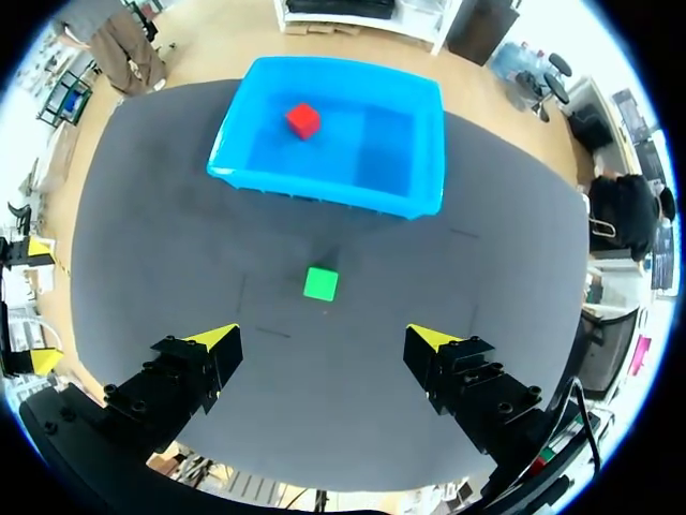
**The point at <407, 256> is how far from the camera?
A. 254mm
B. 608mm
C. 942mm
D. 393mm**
A

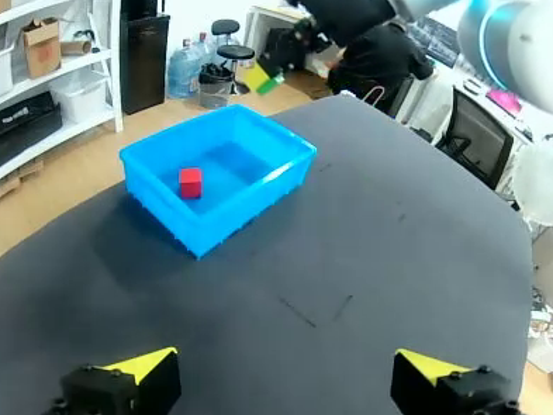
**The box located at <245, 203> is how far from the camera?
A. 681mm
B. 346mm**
B

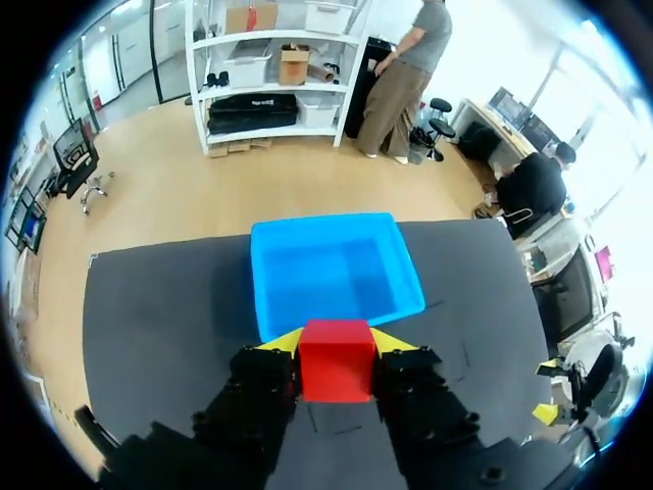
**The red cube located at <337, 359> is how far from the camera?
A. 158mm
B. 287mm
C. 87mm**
C

